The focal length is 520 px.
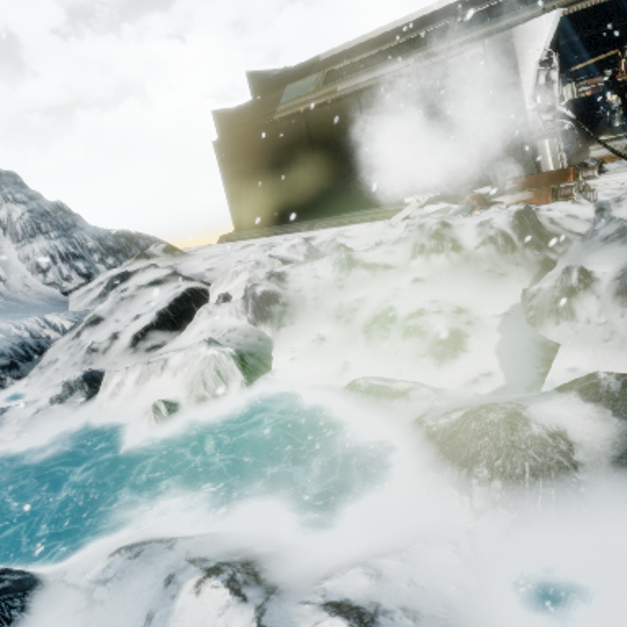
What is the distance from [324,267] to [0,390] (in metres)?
5.74

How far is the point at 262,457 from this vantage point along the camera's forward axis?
5.38 m

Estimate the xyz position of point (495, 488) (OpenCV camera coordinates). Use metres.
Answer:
(1.18, 1.11, 3.74)

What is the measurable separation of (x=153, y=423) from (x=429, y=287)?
11.8 feet

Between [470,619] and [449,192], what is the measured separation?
8.55m

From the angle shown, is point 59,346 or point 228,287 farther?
point 59,346

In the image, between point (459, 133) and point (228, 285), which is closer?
point (228, 285)

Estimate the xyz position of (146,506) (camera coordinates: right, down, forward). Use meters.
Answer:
(-1.48, 1.65, 4.80)

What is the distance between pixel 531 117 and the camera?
352 inches

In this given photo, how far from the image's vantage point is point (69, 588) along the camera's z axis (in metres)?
3.76

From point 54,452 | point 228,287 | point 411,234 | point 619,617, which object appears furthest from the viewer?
point 228,287

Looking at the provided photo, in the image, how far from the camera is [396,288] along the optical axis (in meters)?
6.69

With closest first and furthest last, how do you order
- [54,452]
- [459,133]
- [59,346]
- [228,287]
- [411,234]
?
[54,452], [411,234], [228,287], [59,346], [459,133]

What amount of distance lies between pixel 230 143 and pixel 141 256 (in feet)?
13.3

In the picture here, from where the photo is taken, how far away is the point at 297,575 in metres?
3.44

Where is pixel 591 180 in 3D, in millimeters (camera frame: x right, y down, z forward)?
(4468, -2195, 8536)

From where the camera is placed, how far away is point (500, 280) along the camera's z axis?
20.8 feet

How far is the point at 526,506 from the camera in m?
3.62

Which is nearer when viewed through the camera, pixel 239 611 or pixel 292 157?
pixel 239 611

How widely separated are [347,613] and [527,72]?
344 inches

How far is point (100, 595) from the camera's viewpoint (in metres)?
3.60

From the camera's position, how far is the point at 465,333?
5.62 metres

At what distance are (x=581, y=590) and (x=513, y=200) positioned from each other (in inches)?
259
